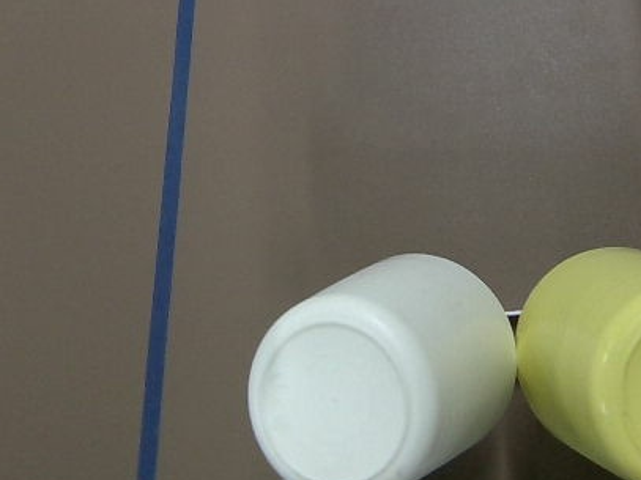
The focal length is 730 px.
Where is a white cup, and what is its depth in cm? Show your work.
Pixel: (383, 375)
Endpoints: (328, 288), (435, 468)
Span in pixels = sqrt((435 - 328)**2 + (468 - 288)**2) = 209 px
Real span ~ 5.8 cm
Depth = focal length * real span / span in pixels = 730 * 5.8 / 209 = 20.3 cm
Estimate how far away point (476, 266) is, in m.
0.36
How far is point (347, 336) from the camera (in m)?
0.20
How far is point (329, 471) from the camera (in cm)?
19.9
